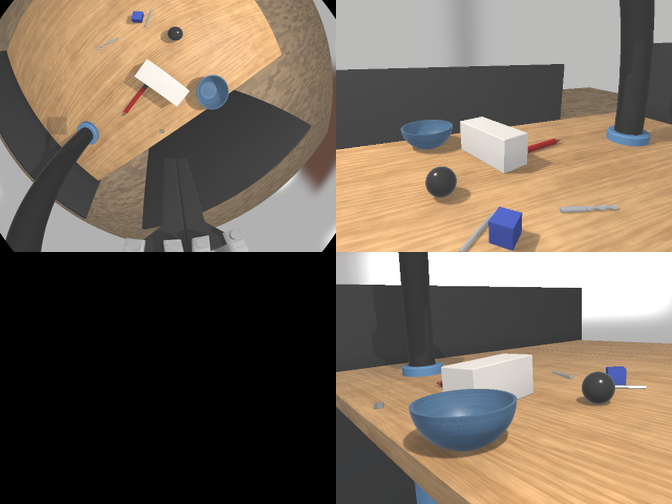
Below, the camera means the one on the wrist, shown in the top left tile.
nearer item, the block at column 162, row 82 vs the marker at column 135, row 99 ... The block
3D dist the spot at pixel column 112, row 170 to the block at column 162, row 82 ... 431 mm
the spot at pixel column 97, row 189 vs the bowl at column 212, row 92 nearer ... The bowl at column 212, row 92
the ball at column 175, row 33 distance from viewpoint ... 256 mm
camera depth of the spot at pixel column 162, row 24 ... 273 mm
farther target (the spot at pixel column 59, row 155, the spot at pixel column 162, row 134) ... The spot at pixel column 162, row 134
